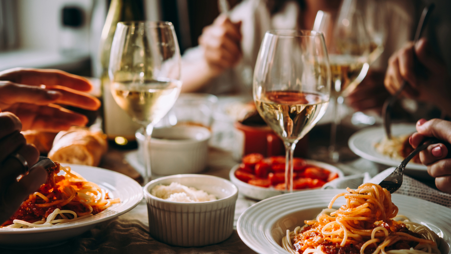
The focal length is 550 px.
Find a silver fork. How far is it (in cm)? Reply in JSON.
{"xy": [394, 98], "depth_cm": 81.4}
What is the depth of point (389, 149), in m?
0.76
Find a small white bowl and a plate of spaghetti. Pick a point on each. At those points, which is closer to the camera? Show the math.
Small white bowl: pixel (192, 214), depth ~ 55.2 cm
Plate of spaghetti: pixel (386, 147), depth ~ 76.3 cm
Compare the depths: 55.2 < 76.3
Closer to the camera: small white bowl
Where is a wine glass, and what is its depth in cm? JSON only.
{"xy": [291, 86], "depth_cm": 60.0}
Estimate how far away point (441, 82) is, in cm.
92.4
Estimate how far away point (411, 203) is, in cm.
56.7
